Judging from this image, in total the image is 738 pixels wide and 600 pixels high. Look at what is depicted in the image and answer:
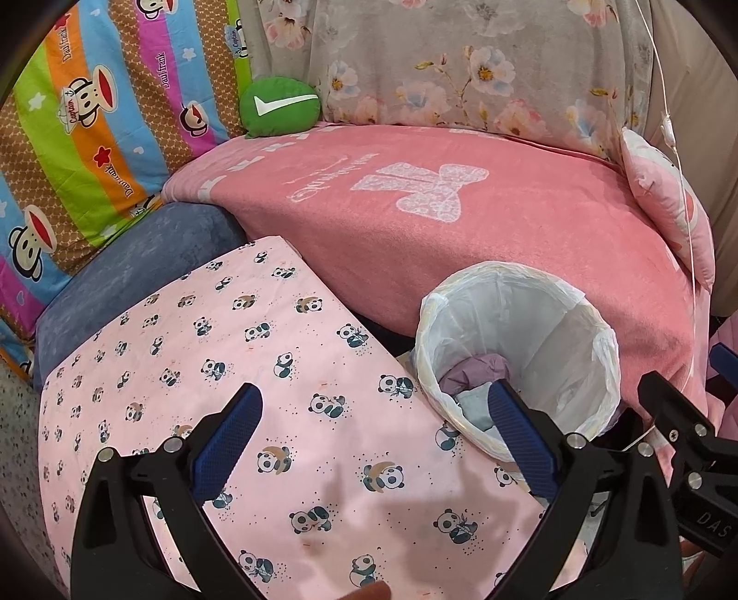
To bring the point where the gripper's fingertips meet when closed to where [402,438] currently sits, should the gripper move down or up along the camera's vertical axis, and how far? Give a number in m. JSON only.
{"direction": "down", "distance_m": 0.087}

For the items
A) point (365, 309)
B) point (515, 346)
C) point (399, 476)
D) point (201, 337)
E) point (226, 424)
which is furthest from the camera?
point (365, 309)

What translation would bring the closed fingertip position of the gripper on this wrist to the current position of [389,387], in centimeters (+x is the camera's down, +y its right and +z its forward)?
(4.9, 1.4, 14.0)

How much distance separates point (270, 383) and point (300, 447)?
0.265 feet

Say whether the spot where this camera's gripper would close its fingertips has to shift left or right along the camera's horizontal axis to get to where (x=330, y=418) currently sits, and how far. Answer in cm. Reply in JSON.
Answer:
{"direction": "left", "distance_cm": 4.3}

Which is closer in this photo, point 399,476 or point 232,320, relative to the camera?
point 399,476

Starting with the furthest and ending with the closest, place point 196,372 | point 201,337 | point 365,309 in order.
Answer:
point 365,309
point 201,337
point 196,372

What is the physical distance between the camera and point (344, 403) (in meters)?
0.26

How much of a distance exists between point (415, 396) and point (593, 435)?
0.617 ft

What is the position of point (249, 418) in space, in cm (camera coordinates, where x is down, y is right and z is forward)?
(4.5, -4.9, 9.7)

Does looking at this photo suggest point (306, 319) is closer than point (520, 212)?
Yes

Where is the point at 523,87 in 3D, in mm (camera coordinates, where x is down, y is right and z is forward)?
(-653, 450, 588)

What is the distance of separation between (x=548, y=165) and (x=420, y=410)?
693 millimetres

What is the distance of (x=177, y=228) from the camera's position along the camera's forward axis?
60.8 centimetres

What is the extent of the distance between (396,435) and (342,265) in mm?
346

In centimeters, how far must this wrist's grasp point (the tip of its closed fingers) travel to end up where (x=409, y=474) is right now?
14.0

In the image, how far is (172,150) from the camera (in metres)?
0.71

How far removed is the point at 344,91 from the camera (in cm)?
88.4

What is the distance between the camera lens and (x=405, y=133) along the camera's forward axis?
792 mm

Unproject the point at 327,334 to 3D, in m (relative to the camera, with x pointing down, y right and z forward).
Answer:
(0.037, -0.055, 0.324)

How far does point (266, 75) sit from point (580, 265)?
134.3cm

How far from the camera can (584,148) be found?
61.8 centimetres

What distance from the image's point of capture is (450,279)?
0.33 metres

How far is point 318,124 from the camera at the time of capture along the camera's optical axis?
1.05 m

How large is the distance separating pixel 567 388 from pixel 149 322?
634 mm

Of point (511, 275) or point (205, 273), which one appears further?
point (205, 273)

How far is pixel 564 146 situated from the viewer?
2.153ft
